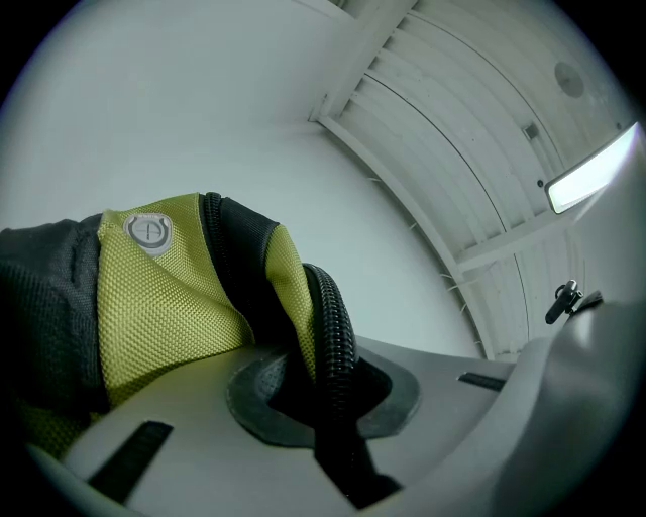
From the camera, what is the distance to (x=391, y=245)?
1.04 m

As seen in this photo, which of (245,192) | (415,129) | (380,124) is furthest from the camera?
(380,124)

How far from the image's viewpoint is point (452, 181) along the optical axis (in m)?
0.89

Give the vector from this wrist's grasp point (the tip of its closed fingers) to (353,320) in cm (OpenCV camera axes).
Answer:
(15.4, 27.3, 64.0)

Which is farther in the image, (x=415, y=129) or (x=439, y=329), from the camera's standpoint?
(x=439, y=329)

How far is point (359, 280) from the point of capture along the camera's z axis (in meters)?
0.84

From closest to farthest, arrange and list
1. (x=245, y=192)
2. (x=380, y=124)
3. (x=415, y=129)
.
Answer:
(x=245, y=192) → (x=415, y=129) → (x=380, y=124)

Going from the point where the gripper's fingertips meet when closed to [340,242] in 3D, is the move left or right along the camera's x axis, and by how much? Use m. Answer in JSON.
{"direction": "right", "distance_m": 0.096}

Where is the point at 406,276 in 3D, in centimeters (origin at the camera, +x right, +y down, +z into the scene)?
(60.1, 13.2, 101.3)

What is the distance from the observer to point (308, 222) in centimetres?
82.0

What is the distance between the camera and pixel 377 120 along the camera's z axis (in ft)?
3.26

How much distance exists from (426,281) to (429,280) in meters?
0.05

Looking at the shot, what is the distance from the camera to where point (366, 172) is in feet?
4.09

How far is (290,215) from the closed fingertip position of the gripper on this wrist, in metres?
0.75

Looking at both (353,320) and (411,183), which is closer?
(353,320)

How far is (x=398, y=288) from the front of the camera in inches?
37.25

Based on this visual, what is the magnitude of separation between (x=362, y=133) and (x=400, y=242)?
3.430 feet

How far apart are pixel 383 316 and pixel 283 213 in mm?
809

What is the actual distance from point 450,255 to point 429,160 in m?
0.79

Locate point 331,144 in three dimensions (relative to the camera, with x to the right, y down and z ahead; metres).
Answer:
(0.079, -1.007, 1.173)

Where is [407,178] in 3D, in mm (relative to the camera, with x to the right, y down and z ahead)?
(729, -688, 1129)

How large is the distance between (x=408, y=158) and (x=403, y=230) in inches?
24.29

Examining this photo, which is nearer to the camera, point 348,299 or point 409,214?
point 348,299

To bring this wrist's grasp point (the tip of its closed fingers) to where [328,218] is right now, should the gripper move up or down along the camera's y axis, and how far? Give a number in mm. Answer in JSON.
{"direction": "up", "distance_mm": 288}

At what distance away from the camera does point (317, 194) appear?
91.5cm

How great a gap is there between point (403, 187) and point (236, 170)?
45.28 inches

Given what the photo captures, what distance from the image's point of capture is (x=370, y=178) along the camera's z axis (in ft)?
4.05
